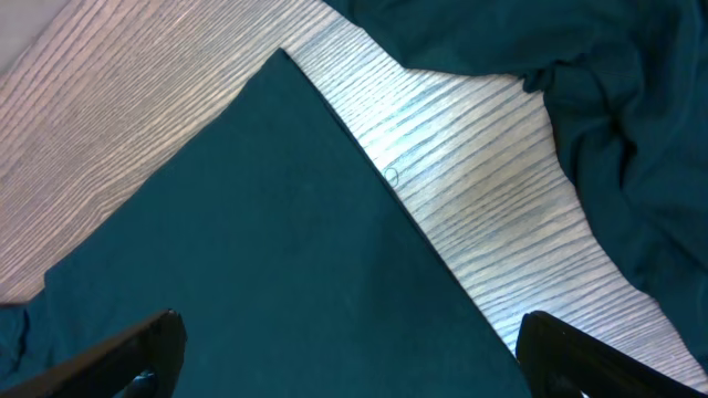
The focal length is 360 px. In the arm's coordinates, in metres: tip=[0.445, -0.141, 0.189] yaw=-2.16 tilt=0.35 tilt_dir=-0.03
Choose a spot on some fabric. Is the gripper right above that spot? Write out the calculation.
Fabric: pixel (611, 54)
Spot straight below the gripper: (398, 210)
Gap right in the image ≈ 0.130 m
Gap up in the image ≈ 0.106 m
Image right, in the arm's axes = (cos(yaw), sin(yaw)) = (cos(-2.16), sin(-2.16)) = (-0.556, -0.831)
Image up, in the arm's axes = (-sin(yaw), cos(yaw)) = (0.831, -0.556)
Move = gap right × image right + gap up × image up = 0.130 × (-0.556, -0.831) + 0.106 × (0.831, -0.556) = (0.016, -0.167) m
Target = tip + move = (0.445, -0.141) + (0.016, -0.167) = (0.461, -0.308) m
Distance to move = √(0.016² + (-0.167)²) = 0.168 m
Lined up (within 0.02 m)? 0.168 ≥ 0.02, so no
